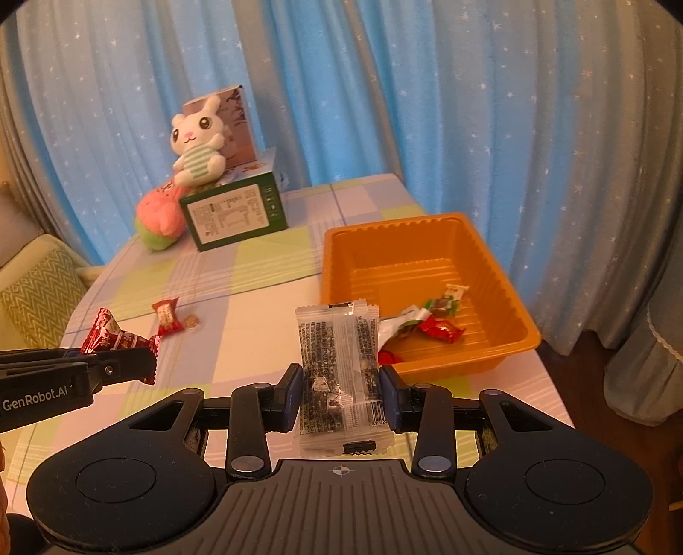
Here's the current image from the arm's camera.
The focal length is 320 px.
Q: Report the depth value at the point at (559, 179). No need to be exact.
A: Around 77 centimetres
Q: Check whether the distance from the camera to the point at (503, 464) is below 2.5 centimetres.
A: No
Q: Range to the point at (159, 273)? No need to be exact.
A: Around 61 centimetres
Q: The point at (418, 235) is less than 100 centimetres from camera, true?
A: Yes
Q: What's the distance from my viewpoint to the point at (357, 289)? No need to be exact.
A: Around 47 centimetres
